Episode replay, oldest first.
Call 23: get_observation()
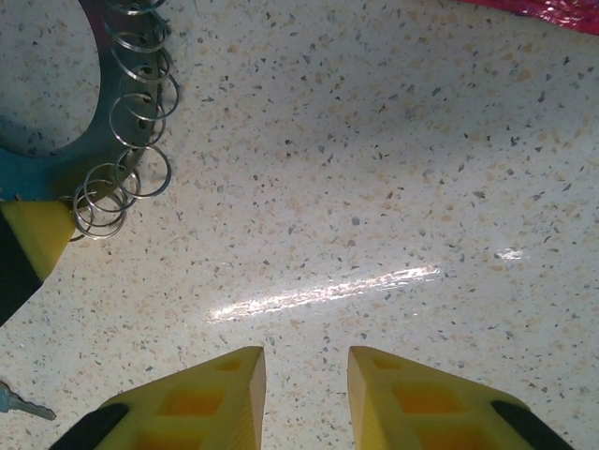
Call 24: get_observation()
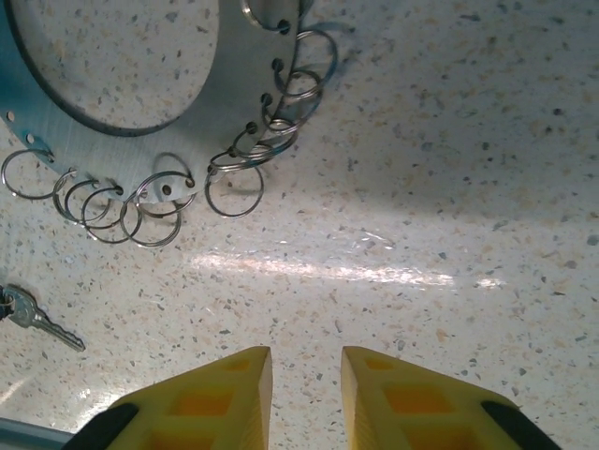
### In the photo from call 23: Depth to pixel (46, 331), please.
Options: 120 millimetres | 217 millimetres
217 millimetres

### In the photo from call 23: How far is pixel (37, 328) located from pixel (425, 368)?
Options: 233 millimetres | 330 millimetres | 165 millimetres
233 millimetres

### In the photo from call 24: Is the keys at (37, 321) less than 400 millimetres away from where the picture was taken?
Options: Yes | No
Yes

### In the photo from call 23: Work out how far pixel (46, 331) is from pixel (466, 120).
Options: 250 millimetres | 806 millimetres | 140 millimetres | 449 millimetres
250 millimetres

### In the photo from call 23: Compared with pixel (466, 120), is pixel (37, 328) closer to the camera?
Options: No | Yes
No

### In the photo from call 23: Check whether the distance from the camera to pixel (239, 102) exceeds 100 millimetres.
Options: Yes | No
Yes

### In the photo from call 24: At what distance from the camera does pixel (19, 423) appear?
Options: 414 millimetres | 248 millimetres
248 millimetres

